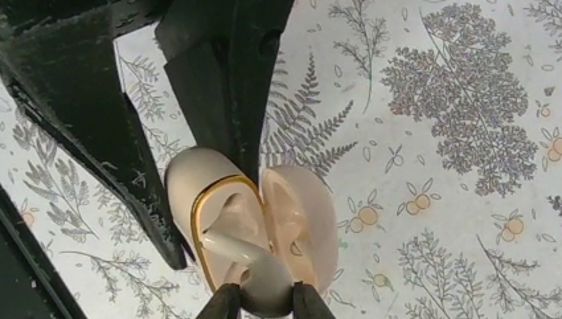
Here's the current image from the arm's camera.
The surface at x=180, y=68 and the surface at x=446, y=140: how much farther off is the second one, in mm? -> 194 mm
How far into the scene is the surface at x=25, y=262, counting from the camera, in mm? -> 390 mm
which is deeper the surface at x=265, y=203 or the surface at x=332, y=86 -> The surface at x=332, y=86
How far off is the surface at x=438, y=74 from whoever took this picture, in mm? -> 392 mm
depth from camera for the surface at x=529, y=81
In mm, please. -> 386 mm
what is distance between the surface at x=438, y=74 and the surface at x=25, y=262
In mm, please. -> 310 mm
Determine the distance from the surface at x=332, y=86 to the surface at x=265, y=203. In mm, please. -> 240 mm
